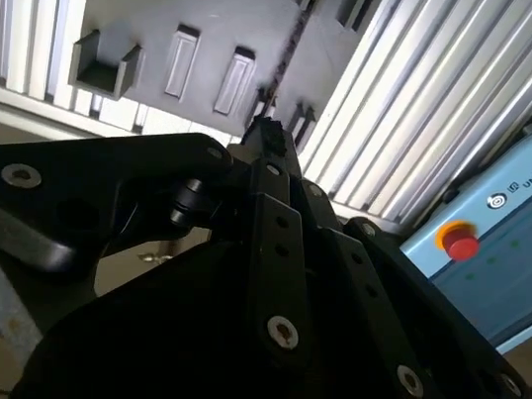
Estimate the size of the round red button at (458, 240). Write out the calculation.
Physical span ~ 3.0 cm
Opposite edges: (452, 231), (470, 258)
Span in pixels = sqrt((470 - 452)**2 + (258 - 231)**2) = 32 px
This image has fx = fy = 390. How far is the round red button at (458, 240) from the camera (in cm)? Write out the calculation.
Distance = focal length * physical span / span in pixels = 390 * 3.0 / 32 = 36.6 cm
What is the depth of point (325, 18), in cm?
29.8
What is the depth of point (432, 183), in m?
0.39
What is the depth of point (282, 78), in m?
0.32
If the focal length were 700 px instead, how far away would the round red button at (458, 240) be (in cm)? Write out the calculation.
Distance = focal length * physical span / span in pixels = 700 * 3.0 / 32 = 65.6 cm
